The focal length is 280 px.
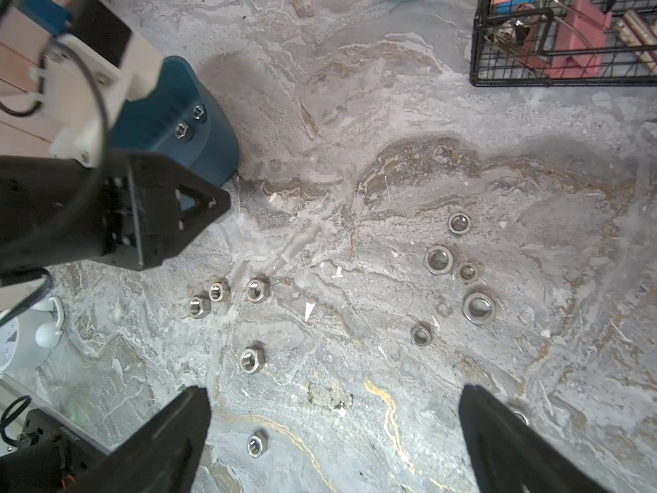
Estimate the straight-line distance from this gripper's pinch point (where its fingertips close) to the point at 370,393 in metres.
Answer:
0.183

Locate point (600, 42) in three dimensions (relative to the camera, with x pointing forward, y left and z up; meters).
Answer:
(0.214, -0.220, 0.154)

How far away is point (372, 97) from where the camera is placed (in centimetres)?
30.4

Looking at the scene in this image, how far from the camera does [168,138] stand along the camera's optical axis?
1.384 ft

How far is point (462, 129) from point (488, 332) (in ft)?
0.577

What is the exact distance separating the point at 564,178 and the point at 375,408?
0.810ft

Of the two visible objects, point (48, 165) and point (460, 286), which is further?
point (460, 286)

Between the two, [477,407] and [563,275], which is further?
[563,275]

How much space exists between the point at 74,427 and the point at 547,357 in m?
0.587

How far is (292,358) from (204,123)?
1.065 feet

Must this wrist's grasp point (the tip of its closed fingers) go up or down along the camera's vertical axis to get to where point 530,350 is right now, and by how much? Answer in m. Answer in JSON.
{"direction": "down", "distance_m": 0.027}

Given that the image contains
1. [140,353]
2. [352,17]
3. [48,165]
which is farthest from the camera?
[140,353]

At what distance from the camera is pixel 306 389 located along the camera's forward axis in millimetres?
282

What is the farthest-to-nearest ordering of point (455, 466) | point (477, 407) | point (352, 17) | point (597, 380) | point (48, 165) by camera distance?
point (352, 17)
point (455, 466)
point (597, 380)
point (48, 165)
point (477, 407)

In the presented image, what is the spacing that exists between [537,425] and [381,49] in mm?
365

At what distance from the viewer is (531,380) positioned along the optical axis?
8.35 inches

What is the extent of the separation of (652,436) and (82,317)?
2.147 feet

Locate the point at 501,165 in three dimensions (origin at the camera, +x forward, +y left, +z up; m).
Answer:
(0.242, -0.156, 0.068)

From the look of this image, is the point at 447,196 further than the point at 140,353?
No

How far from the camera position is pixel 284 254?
1.038ft

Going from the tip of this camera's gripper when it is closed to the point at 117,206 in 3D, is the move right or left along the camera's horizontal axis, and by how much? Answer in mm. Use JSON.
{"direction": "left", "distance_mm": 131}

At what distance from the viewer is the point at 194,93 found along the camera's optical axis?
0.396 m

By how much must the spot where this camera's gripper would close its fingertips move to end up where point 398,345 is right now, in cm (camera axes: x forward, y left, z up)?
(15.8, -6.1, -3.6)

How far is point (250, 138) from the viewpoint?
0.364m

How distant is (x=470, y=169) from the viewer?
25.2 cm

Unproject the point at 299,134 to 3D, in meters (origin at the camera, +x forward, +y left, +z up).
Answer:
(0.335, 0.035, 0.127)

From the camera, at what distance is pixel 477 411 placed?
84 millimetres
